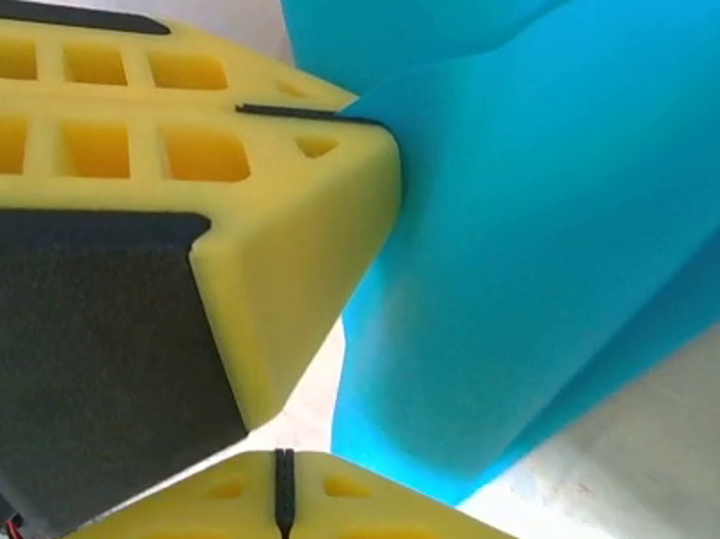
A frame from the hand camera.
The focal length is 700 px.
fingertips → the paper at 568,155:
0.055 m
